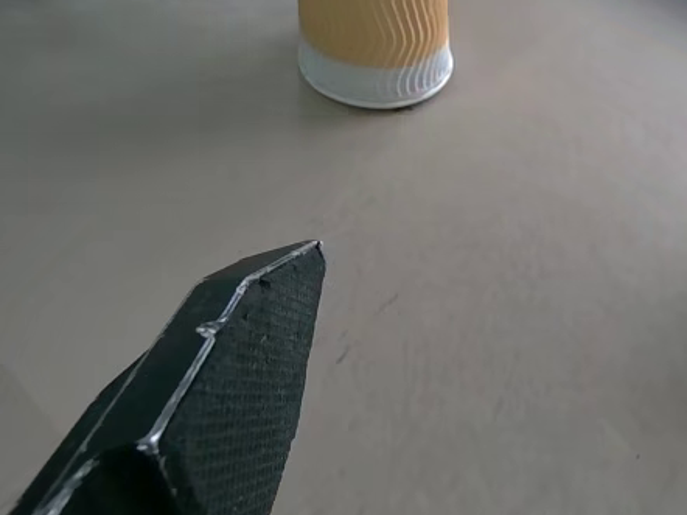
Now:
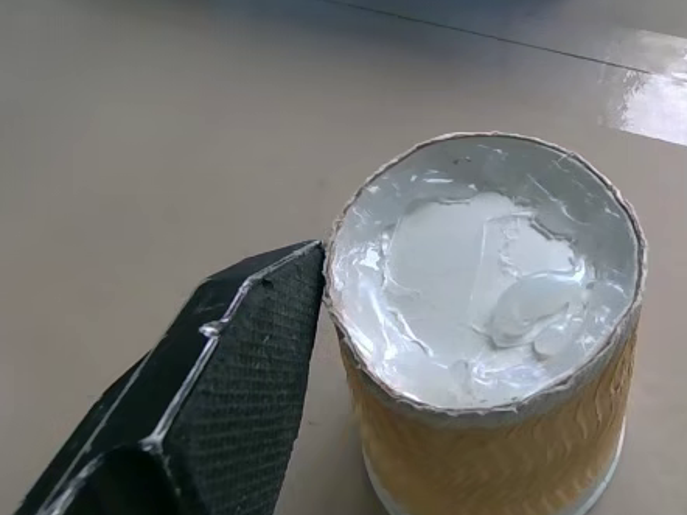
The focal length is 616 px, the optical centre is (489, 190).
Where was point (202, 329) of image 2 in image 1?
on the gripper
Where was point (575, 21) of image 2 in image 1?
out of view
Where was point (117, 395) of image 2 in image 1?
on the gripper
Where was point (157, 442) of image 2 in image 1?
on the gripper
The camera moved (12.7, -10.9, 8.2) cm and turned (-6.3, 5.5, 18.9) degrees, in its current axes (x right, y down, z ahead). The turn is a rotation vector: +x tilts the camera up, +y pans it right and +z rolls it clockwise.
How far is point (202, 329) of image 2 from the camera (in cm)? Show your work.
Match in image 1: it moves with the camera, so can't triangulate
Estimated depth ≈ 6.8 cm
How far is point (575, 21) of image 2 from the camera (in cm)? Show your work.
Match in image 1: out of view, so can't triangulate
Estimated depth ≈ 26.2 cm
